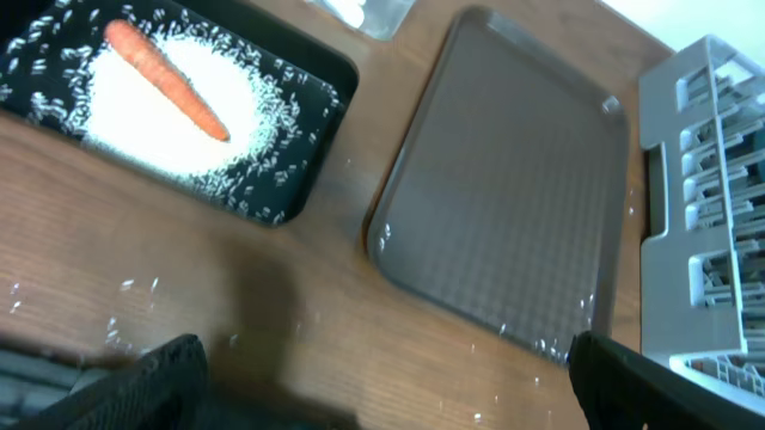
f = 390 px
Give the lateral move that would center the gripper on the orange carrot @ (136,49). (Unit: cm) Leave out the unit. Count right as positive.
-20.2
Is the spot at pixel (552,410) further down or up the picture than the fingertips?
down
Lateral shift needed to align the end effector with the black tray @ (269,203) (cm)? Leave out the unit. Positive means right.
-10.2
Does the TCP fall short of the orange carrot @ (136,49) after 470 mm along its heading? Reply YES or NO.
NO
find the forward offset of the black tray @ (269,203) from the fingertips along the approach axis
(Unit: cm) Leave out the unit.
24.1
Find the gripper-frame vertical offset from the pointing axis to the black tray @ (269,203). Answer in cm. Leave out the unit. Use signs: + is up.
-6.9
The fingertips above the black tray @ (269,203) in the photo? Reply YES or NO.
NO
